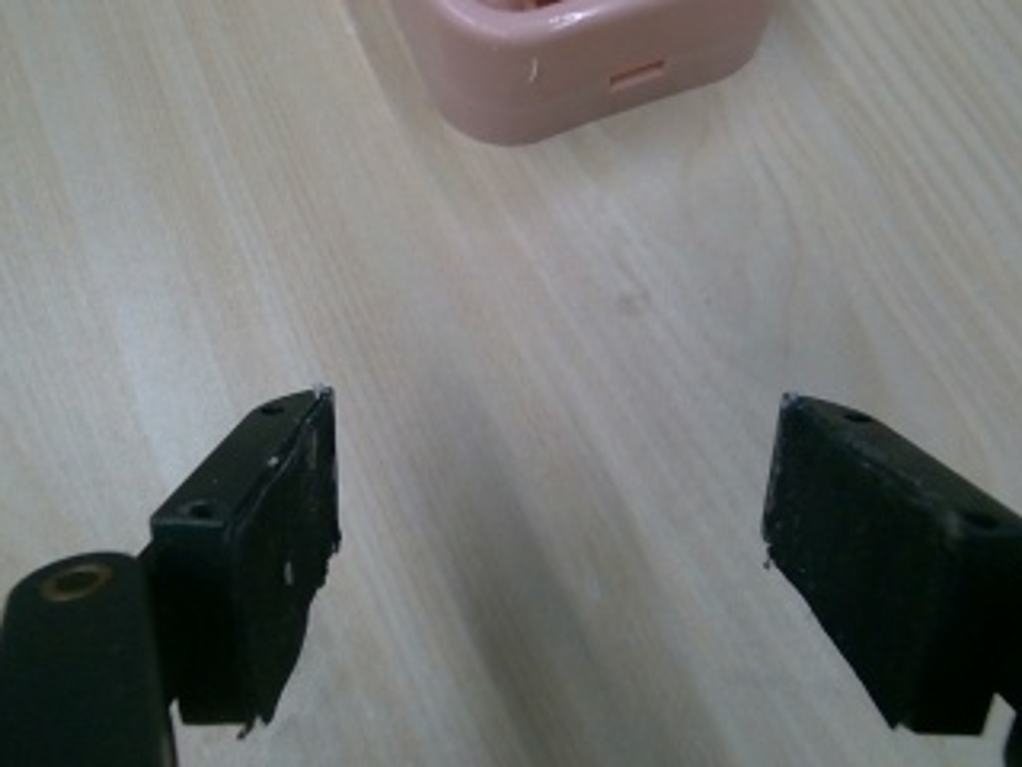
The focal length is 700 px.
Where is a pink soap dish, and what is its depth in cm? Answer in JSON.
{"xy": [534, 65], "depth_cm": 14.4}
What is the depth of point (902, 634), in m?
0.07
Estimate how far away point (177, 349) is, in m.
0.15
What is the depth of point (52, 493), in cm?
14.7
